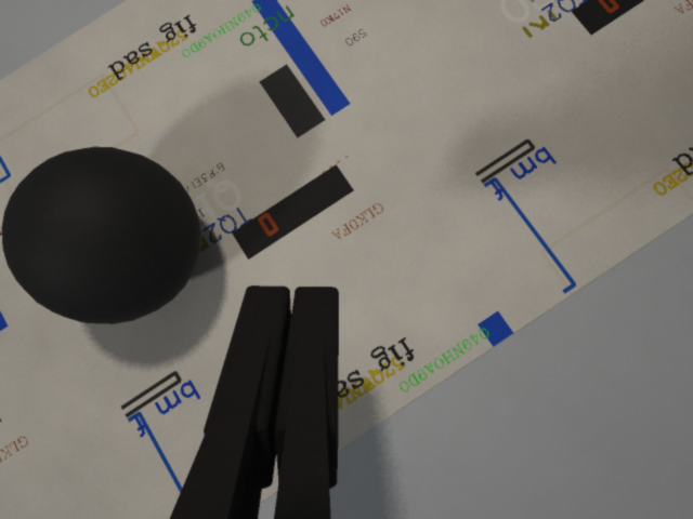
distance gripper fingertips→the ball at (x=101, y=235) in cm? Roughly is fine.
6 cm.
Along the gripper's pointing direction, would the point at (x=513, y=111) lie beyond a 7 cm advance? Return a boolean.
True
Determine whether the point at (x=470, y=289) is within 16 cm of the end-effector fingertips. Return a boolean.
True
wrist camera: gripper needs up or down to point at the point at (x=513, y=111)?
Up.
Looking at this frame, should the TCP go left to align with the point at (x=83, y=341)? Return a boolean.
True
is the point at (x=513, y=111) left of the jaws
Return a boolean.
False
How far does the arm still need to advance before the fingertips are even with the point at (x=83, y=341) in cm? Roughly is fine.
5 cm.
